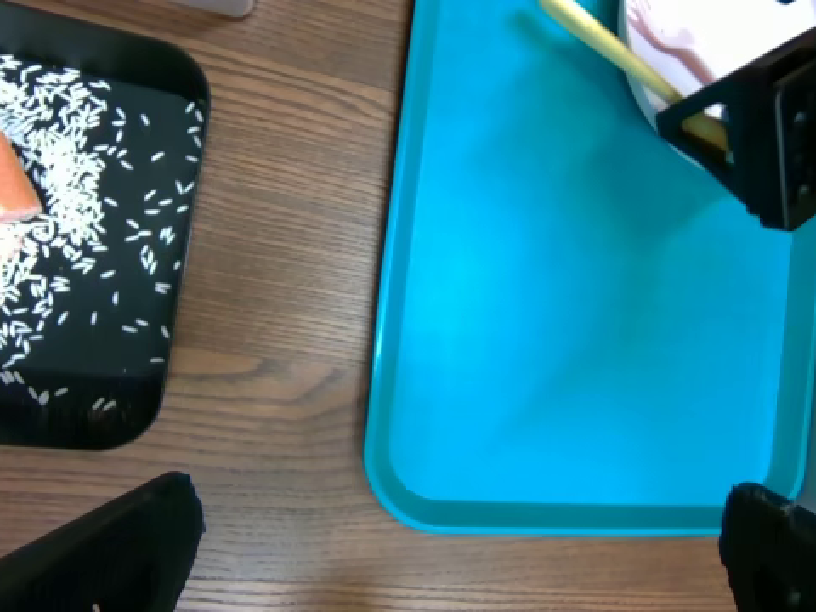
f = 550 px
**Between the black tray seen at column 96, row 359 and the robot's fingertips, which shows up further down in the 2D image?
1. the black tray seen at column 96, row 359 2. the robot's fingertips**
2. the robot's fingertips

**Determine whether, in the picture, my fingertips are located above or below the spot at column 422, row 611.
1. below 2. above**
2. above

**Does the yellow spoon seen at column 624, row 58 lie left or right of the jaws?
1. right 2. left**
1. right

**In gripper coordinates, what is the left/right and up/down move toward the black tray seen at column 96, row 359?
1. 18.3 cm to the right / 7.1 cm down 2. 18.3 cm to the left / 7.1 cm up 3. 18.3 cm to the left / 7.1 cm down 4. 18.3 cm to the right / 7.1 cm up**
3. 18.3 cm to the left / 7.1 cm down

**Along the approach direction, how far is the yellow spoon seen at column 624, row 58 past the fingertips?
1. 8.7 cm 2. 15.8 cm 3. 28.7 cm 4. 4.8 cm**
3. 28.7 cm

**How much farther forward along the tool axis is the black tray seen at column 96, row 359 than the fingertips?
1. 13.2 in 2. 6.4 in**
2. 6.4 in

